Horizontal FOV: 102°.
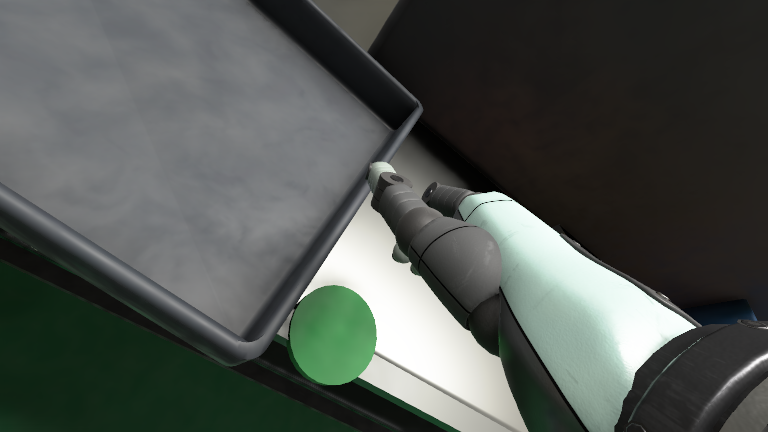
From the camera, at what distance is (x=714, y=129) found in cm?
32.2

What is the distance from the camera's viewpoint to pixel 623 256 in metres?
0.479

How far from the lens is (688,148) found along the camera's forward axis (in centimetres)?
34.3

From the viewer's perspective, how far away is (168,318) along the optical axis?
15.5cm

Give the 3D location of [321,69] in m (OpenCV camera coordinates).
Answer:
(-0.071, -0.166, 0.353)

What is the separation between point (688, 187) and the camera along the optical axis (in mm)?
373

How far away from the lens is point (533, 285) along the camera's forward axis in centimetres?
8.1

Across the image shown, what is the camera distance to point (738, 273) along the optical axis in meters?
0.438

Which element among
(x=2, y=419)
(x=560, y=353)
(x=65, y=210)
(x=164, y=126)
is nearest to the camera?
(x=560, y=353)

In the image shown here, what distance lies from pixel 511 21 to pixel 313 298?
0.320 meters

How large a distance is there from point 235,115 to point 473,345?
1.007 feet

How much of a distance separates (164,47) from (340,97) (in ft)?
0.530

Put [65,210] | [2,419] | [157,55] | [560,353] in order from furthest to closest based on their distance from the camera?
[2,419] → [157,55] → [65,210] → [560,353]

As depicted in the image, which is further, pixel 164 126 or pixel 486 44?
pixel 486 44

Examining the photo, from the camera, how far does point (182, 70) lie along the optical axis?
257 millimetres

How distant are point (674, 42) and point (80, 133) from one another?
47.5 centimetres

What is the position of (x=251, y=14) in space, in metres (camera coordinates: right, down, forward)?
(-0.140, -0.213, 0.330)

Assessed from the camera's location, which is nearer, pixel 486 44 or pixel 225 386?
pixel 486 44

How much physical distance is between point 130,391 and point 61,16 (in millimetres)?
899

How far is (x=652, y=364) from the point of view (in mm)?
58

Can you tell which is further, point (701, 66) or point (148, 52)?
point (701, 66)

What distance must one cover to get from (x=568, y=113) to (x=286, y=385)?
0.818 metres

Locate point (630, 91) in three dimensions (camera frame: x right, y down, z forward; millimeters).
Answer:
(253, -128, 321)
